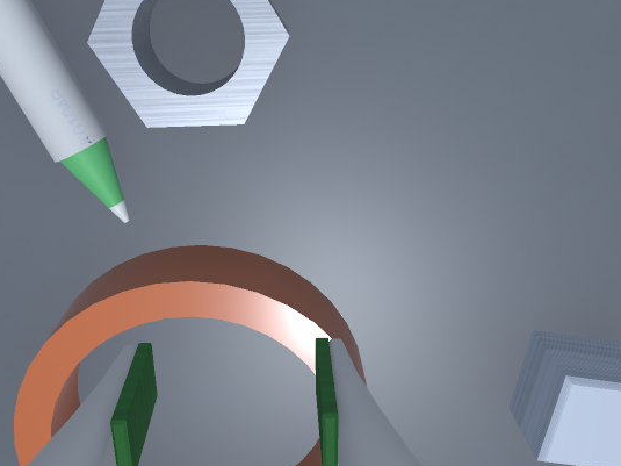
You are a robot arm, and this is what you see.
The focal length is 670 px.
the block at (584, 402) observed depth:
7 inches
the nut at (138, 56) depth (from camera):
6 inches
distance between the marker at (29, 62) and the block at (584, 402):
6 inches
